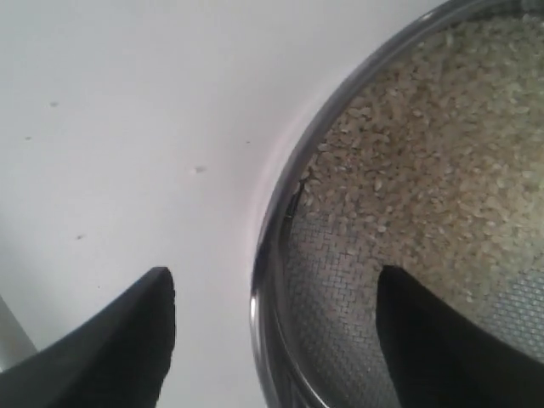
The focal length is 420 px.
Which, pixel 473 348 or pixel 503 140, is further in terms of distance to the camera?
pixel 503 140

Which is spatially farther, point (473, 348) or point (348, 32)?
point (348, 32)

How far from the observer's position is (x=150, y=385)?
0.098 metres

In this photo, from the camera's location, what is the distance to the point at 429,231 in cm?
17.3

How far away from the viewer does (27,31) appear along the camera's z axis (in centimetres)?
15.9

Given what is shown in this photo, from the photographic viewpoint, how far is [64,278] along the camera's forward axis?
175mm

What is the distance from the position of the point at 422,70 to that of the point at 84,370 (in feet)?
0.480

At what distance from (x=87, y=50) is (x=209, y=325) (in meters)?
0.122

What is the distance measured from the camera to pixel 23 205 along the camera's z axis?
0.169 m

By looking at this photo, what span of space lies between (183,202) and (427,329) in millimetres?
112

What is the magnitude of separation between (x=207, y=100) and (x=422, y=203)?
9.6 centimetres

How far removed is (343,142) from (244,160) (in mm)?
40

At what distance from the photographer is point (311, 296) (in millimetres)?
177

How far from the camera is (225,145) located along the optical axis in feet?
0.552

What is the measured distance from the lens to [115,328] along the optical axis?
3.26 inches

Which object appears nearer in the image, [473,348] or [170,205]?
[473,348]

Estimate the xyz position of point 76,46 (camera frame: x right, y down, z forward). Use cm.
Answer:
(-7.4, -5.3, 16.0)

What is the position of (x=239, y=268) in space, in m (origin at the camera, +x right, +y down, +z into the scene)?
(-0.014, 0.035, 0.178)

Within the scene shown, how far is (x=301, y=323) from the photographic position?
0.587 feet

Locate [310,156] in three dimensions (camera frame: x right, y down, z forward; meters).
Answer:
(0.016, -0.011, 0.167)
